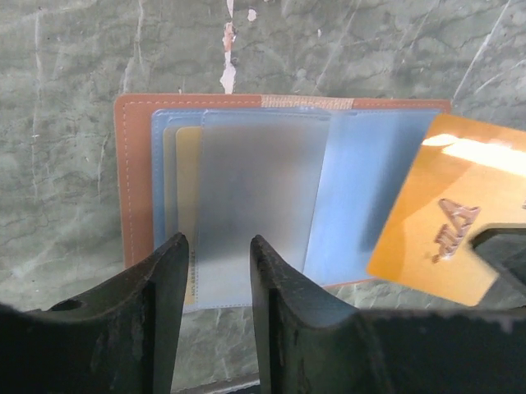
[INFO] forward gap from fingertips along the tool axis to the yellow-orange VIP credit card @ (490,172) (cm): 1.9
[INFO] left/right shift for the yellow-orange VIP credit card @ (490,172) (cm; count right as positive): 11.2
